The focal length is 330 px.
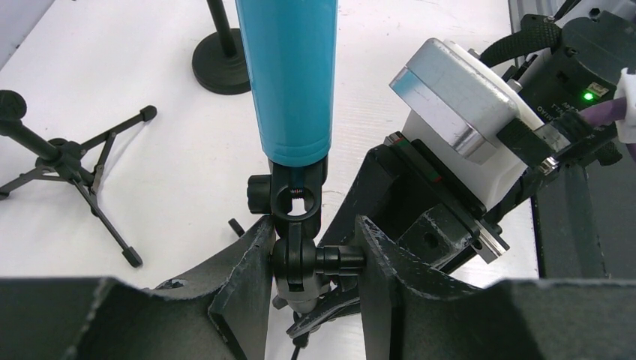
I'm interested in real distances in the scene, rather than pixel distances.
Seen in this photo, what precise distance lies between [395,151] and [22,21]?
0.599 m

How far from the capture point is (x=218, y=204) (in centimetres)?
35.9

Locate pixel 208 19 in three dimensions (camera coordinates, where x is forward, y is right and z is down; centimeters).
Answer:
(47.9, -16.8, -24.4)

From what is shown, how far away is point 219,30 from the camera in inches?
15.00

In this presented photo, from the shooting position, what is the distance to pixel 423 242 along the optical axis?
0.152 m

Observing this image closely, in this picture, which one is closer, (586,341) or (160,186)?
(586,341)

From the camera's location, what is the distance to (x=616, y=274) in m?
0.335

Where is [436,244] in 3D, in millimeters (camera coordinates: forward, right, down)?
(147, 52, 28)

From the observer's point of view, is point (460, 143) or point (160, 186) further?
point (160, 186)

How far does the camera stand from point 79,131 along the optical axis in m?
0.395

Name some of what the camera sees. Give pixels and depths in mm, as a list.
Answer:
- clip [298, 196]: 144 mm
- joint [295, 264]: 120 mm

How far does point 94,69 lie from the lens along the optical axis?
1.431ft

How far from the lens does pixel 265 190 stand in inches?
5.50

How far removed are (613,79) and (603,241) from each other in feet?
0.956

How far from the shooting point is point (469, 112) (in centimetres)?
10.7

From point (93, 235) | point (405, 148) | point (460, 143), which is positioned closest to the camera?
point (460, 143)

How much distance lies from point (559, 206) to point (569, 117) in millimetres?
326

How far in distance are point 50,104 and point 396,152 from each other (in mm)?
465
